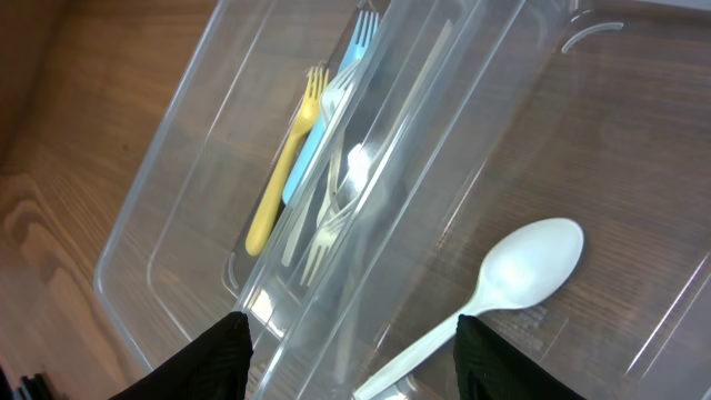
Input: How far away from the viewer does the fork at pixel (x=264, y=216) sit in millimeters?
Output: 288 mm from the camera.
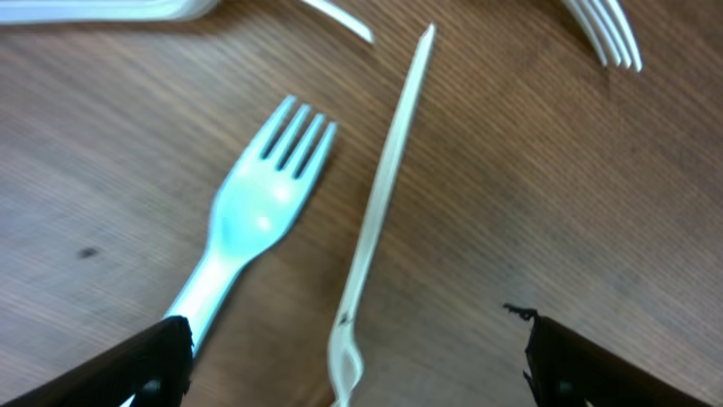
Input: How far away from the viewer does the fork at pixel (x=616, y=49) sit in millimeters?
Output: 129 mm from the camera.
